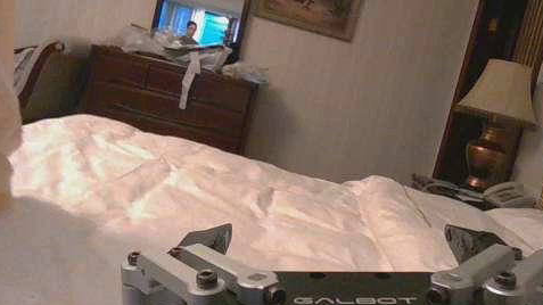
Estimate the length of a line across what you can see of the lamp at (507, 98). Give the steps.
True size: about 59.4 cm
Edges: (465, 156), (531, 67)
Apparent size = sqrt((531 - 465)^2 + (156 - 67)^2) = 111 px
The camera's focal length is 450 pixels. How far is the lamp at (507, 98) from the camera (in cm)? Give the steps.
Depth = focal length * true size / apparent size = 450 * 59.4 / 111 = 240.8 cm
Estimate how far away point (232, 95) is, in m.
3.162
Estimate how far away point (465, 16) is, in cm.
374.9
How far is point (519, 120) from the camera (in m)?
2.305
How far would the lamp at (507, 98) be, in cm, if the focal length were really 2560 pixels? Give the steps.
Depth = focal length * true size / apparent size = 2560 * 59.4 / 111 = 1369.9 cm
